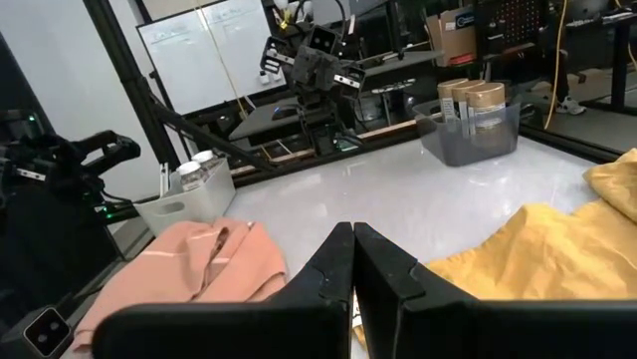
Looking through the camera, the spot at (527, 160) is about 0.508m away.
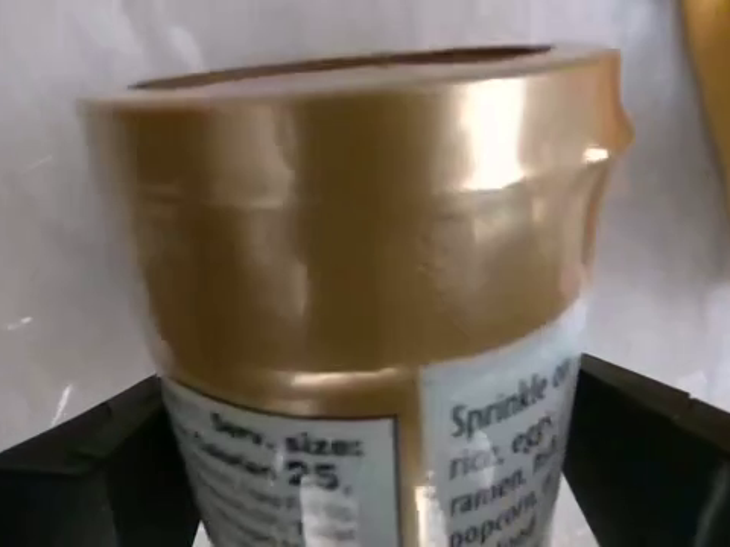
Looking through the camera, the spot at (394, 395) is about 0.058m away.
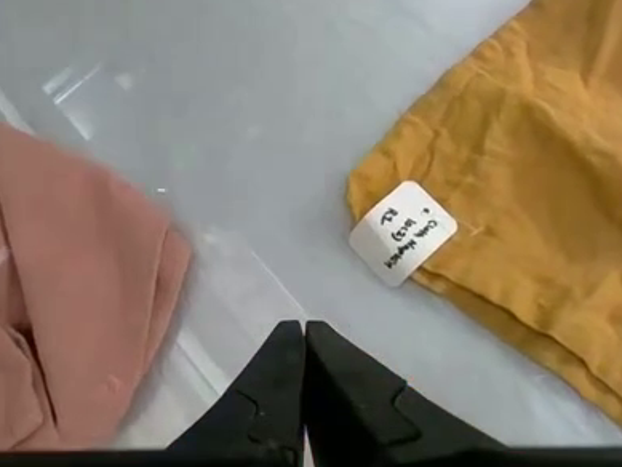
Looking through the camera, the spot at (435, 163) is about 0.273m away.
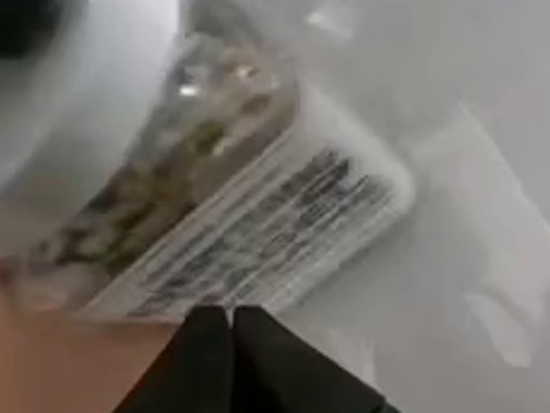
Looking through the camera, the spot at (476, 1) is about 0.159m away.
